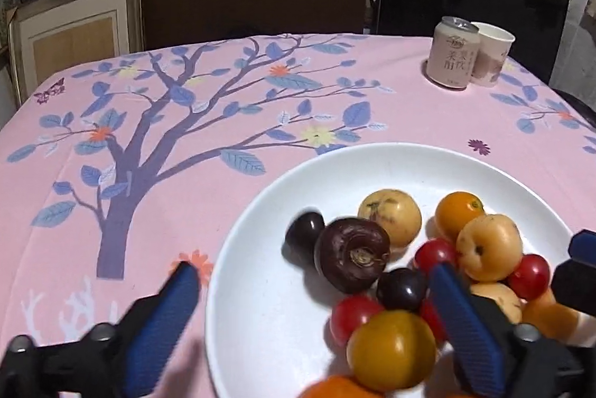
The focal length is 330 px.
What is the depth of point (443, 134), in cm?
32.7
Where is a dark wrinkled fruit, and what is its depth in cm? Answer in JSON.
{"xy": [352, 247], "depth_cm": 16.9}
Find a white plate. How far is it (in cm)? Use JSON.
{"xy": [267, 343], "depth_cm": 15.8}
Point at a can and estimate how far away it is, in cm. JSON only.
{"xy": [455, 44], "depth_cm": 36.4}
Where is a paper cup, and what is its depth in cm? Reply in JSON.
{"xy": [496, 42], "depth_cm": 37.0}
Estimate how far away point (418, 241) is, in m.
0.218
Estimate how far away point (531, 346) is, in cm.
6.1
